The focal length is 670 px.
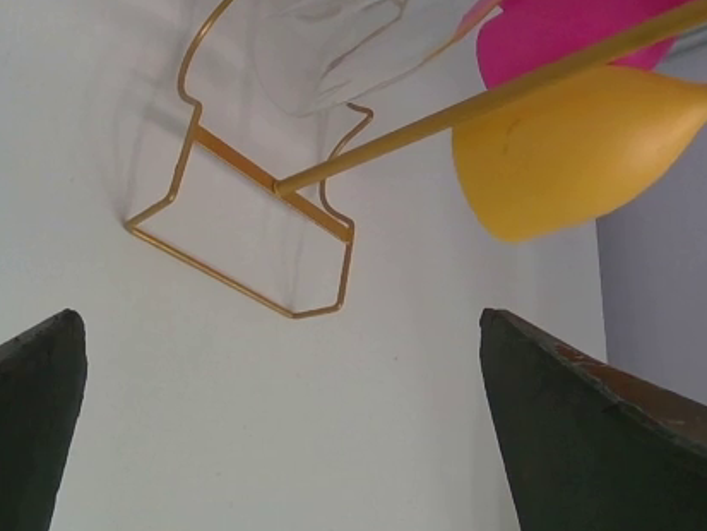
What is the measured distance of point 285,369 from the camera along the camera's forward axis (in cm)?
47.6

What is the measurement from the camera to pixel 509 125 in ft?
1.127

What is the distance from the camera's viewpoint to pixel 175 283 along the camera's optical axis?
1.373 ft

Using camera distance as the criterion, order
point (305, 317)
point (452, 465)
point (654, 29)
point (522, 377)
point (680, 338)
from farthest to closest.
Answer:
1. point (680, 338)
2. point (452, 465)
3. point (305, 317)
4. point (654, 29)
5. point (522, 377)

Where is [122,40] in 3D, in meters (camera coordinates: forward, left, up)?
(0.418, 0.151, 0.147)

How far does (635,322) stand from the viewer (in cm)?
95.9

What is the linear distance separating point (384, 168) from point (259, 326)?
218 mm

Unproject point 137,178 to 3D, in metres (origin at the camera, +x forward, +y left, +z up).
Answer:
(0.410, 0.137, 0.055)

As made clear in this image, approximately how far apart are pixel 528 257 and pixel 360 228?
302mm

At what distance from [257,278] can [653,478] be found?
40.3 centimetres

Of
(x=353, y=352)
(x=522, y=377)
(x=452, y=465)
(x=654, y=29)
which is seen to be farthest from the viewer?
(x=452, y=465)

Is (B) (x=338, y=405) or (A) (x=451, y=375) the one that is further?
(A) (x=451, y=375)

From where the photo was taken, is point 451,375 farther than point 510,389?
Yes

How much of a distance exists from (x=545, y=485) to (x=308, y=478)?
1.252 feet

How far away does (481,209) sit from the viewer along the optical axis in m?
0.360

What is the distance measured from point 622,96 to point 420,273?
1.052 feet

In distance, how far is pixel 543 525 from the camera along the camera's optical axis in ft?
0.388

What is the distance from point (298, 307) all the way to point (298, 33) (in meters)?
0.233

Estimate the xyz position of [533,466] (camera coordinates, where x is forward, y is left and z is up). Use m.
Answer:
(0.122, -0.031, -0.035)

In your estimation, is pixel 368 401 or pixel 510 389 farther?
pixel 368 401

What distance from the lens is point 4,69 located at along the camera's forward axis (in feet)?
1.161

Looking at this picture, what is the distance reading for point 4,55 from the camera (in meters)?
0.355

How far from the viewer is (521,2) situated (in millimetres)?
393
